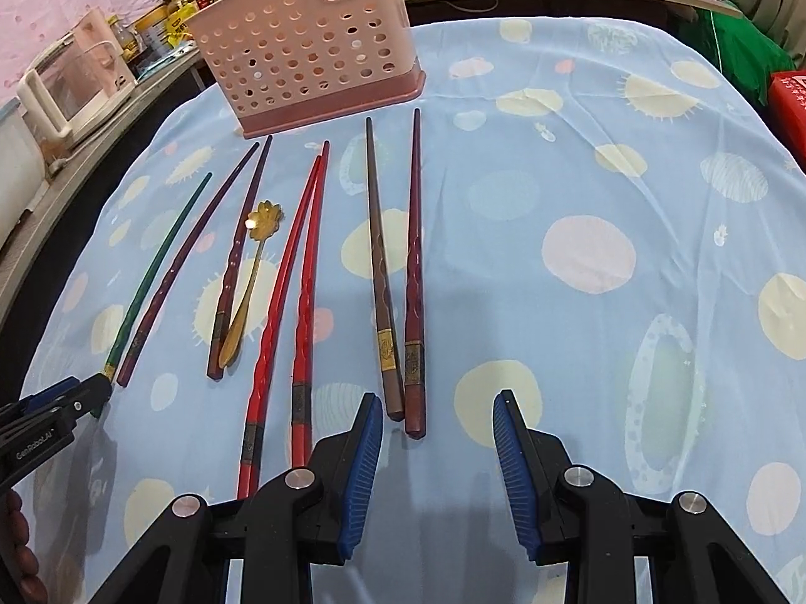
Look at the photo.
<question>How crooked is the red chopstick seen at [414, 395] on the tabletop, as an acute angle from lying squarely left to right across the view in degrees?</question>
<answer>87</answer>
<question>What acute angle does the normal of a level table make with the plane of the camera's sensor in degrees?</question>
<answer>53</answer>
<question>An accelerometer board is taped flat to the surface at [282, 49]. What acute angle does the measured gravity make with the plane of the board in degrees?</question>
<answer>1</answer>
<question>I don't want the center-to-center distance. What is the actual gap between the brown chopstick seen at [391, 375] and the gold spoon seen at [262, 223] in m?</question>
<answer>0.070</answer>
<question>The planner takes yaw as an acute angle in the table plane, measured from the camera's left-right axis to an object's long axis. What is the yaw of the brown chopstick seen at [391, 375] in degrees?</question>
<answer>87</answer>
